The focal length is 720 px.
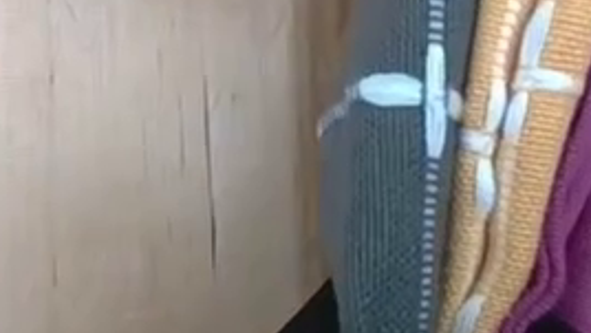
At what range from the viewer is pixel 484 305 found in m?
0.08

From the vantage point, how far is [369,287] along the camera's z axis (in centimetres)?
8.0

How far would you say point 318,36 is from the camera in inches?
4.59

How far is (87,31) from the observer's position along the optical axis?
107 mm

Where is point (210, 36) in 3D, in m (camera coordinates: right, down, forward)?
(-0.013, -0.020, 0.111)

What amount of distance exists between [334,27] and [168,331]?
0.179ft

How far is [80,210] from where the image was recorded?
104mm

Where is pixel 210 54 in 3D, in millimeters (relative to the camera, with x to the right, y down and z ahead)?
(-13, -17, 111)

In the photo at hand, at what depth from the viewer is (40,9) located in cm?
10.6

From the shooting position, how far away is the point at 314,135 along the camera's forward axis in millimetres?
115

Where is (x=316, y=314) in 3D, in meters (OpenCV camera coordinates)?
(0.003, 0.019, 0.090)

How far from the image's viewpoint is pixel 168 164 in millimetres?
108

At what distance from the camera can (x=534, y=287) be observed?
3.36 inches
